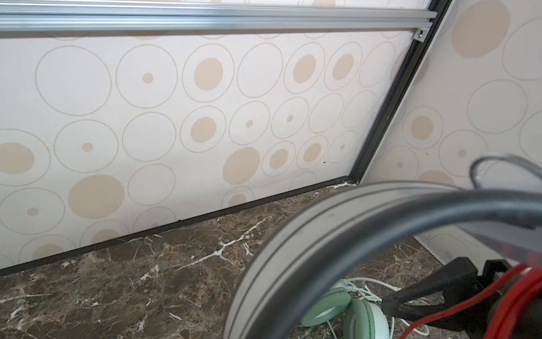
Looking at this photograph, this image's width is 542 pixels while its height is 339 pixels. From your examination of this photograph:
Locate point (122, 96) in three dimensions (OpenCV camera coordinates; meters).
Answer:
(-0.251, -0.114, 0.477)

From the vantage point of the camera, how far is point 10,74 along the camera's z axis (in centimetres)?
37.1

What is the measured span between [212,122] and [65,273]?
0.399 m

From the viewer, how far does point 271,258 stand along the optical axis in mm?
80

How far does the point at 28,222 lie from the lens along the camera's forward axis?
19.51 inches

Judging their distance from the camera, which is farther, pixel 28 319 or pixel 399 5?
pixel 399 5

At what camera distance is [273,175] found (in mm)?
817

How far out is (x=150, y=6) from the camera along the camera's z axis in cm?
40.3

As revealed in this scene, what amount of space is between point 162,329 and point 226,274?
0.160 m

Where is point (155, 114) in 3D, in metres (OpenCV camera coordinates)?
(-0.215, -0.094, 0.529)

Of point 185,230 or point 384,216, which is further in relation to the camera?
point 185,230

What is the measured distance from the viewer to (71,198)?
522 millimetres

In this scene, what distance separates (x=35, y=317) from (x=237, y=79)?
0.537 metres

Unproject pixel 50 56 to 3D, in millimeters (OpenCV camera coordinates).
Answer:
(-311, -149, 388)

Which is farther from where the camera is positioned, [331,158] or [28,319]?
[331,158]

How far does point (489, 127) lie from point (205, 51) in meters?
0.625

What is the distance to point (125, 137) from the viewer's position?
521mm

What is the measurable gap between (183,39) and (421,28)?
21.71 inches

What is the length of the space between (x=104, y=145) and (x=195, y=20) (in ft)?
0.840

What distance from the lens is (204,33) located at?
19.64 inches

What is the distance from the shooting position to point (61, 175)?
488 millimetres

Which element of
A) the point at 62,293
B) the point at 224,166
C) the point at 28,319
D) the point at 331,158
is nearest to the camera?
the point at 28,319

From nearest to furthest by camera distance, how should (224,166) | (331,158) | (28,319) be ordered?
(28,319) < (224,166) < (331,158)
